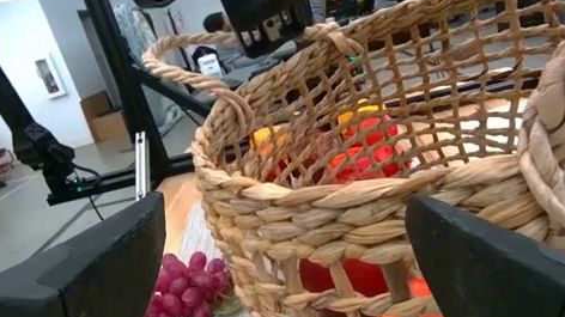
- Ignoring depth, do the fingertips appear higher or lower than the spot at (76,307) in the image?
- In the image, the fingertips appear higher than the spot at (76,307).
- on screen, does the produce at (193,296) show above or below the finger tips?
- The produce at (193,296) appears below the finger tips in the camera image.
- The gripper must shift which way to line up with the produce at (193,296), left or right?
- For the produce at (193,296), it's left.
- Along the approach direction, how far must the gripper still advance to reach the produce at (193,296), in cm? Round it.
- 21 centimeters.
